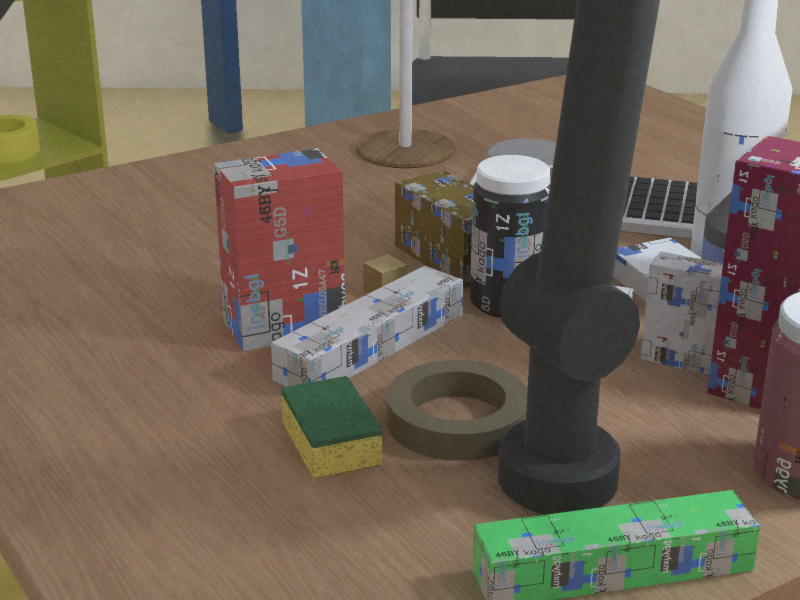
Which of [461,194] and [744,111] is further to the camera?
[461,194]

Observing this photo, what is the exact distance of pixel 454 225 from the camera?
4.168 feet

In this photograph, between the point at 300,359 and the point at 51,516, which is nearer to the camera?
the point at 51,516

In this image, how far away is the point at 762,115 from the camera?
1.224 metres

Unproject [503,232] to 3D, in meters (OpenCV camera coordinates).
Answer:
(0.092, -0.060, 1.188)

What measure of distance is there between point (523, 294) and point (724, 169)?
0.417 meters

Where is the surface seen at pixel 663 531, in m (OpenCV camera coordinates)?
(0.173, 0.152, 0.879)

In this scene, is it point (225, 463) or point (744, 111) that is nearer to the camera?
point (225, 463)

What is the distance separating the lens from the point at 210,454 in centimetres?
102.9

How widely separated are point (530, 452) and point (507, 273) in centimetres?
27.3

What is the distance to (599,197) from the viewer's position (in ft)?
2.852

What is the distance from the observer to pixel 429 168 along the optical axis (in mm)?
1571

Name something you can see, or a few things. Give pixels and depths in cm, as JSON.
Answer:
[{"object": "box", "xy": [681, 311], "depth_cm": 112.6}]

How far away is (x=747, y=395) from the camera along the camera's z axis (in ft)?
3.578

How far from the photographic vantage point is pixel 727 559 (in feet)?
2.931

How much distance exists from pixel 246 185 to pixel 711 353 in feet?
1.361

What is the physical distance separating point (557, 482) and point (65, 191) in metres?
0.786

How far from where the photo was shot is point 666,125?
1708mm
